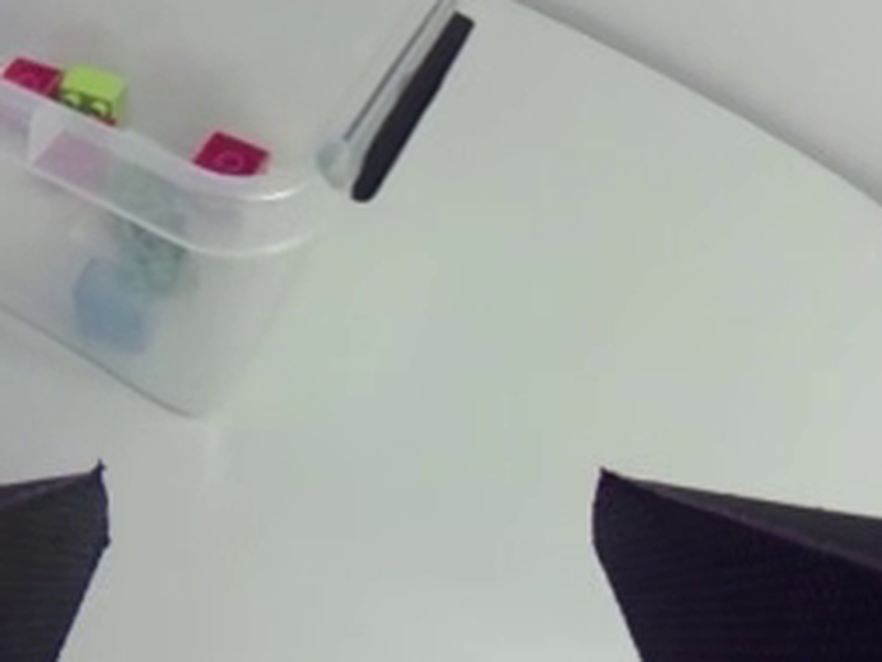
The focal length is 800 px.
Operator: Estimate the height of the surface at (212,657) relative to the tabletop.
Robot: 0.0 cm
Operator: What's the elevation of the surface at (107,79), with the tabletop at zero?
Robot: 3.2 cm
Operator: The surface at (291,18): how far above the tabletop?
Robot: 10.1 cm
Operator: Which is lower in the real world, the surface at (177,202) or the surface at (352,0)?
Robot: the surface at (352,0)
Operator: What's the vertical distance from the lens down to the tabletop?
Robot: 31.5 cm
